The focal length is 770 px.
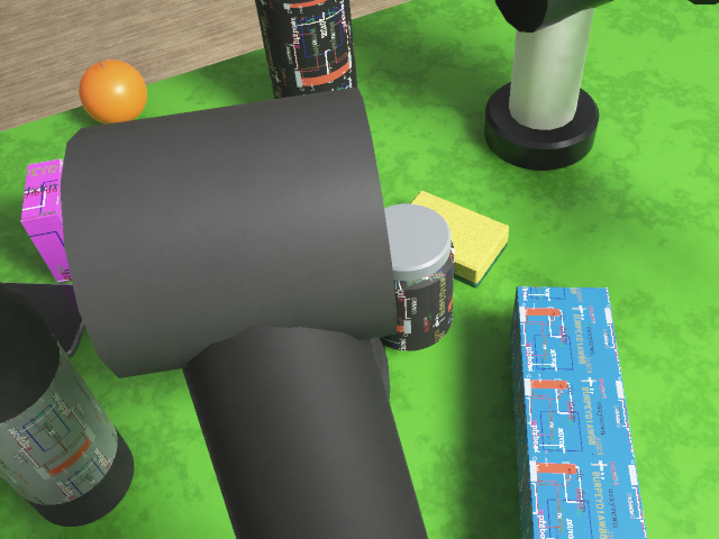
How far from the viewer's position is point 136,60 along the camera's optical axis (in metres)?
2.405

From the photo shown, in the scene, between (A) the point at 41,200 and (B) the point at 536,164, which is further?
(B) the point at 536,164

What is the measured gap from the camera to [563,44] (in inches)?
25.87

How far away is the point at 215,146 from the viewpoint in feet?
0.834

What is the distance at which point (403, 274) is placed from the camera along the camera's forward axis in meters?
0.548

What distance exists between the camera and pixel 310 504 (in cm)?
26.7

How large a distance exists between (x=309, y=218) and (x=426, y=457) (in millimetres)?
362

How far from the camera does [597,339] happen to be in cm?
54.4

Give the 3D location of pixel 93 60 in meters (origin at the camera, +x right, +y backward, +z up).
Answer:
(-0.834, -2.422, 0.658)

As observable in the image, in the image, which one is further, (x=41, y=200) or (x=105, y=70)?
(x=105, y=70)

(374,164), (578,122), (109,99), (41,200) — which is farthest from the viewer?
(109,99)

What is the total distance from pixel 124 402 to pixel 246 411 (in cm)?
38.5

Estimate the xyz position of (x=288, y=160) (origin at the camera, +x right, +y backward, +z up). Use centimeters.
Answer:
(-2.3, -24.9, 3.5)

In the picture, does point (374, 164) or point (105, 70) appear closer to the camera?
point (374, 164)

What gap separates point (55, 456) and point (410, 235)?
0.919 feet

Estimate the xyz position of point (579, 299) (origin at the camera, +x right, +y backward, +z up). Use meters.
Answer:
(0.161, -0.567, -0.022)

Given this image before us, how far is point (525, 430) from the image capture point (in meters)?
0.509

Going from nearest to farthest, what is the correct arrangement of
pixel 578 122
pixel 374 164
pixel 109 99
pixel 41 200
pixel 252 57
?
pixel 374 164, pixel 41 200, pixel 578 122, pixel 109 99, pixel 252 57

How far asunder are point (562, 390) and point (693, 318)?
0.176 m

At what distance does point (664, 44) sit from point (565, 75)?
0.245 meters

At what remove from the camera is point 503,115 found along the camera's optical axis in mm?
748

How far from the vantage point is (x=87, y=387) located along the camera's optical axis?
1.667ft

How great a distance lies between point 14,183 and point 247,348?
2.057 ft
